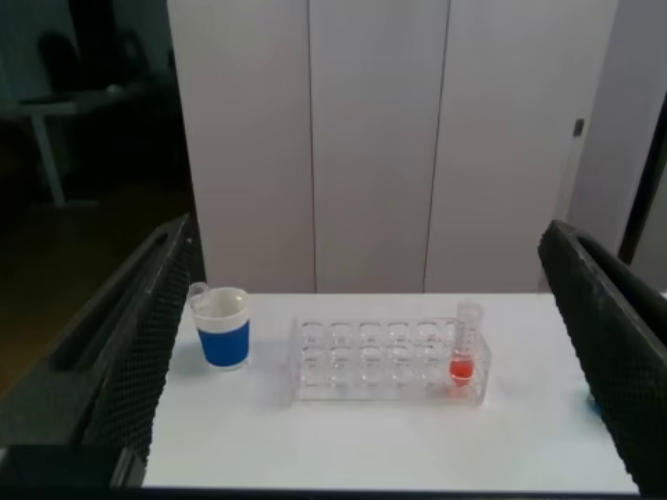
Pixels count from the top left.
Query: Measuring horizontal pixel position from the image's left edge, is the emptied test tube farther from that edge than the blue paper cup?
Result: Yes
Query: If I'm facing the camera, should I look to my right or left of the emptied test tube to find the blue paper cup?
Result: Right
